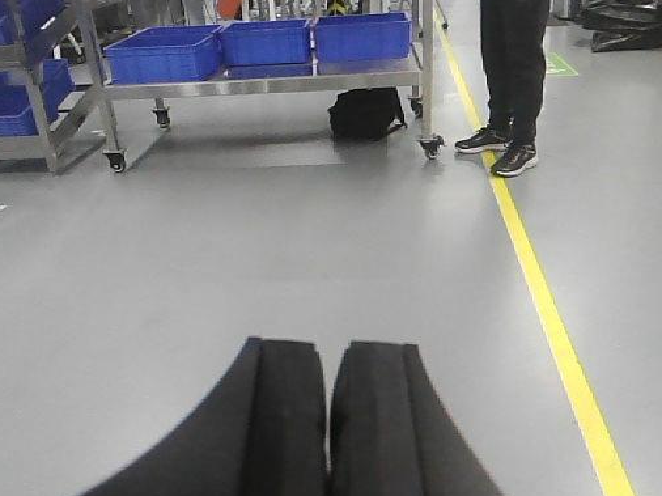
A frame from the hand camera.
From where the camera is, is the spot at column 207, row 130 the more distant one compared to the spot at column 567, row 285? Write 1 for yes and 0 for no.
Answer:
1
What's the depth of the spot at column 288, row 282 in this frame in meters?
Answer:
1.90
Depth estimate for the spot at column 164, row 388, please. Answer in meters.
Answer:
1.51
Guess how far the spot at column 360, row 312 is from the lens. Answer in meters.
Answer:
1.75
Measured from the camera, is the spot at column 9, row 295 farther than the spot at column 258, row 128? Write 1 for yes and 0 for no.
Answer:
0
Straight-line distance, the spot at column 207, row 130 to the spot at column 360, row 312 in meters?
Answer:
1.83
